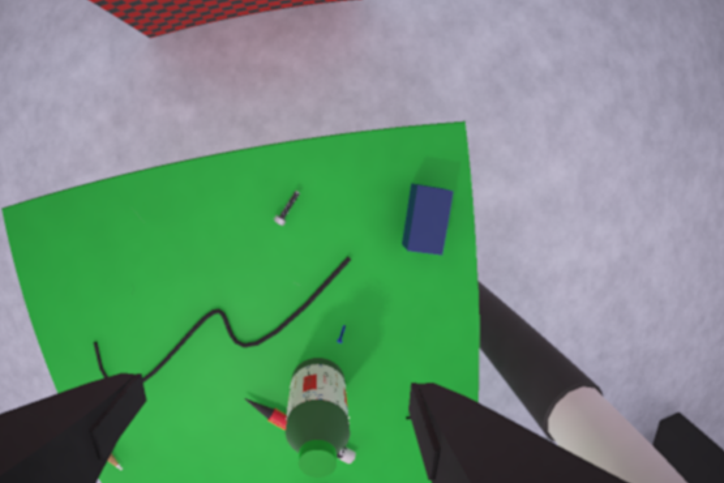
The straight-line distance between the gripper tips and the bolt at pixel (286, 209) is 27.8 centimeters.
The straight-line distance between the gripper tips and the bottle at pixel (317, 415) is 23.4 centimeters.
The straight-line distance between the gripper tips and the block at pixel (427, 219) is 27.8 centimeters.
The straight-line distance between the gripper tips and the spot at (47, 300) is 42.1 centimeters.
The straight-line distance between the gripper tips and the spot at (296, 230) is 28.5 centimeters.
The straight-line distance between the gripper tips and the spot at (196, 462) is 42.9 centimeters.
